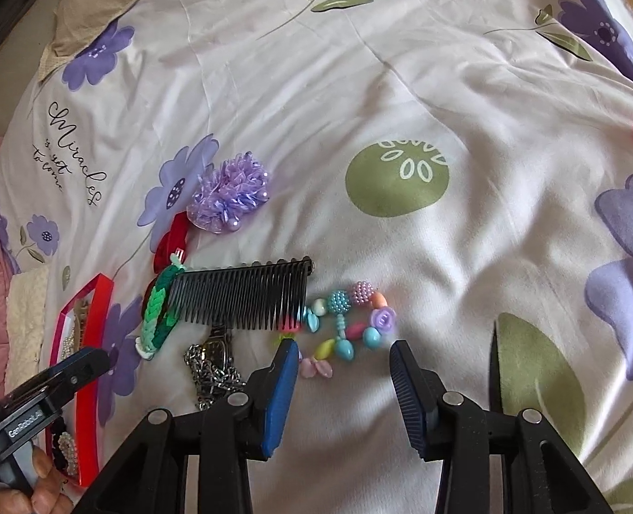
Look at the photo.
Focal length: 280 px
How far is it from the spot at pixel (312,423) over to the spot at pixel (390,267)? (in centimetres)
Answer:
9.2
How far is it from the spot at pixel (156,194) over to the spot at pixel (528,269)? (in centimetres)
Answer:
43.2
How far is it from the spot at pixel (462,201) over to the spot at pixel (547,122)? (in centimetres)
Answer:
11.9
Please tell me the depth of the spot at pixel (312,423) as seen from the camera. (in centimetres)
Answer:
11.9
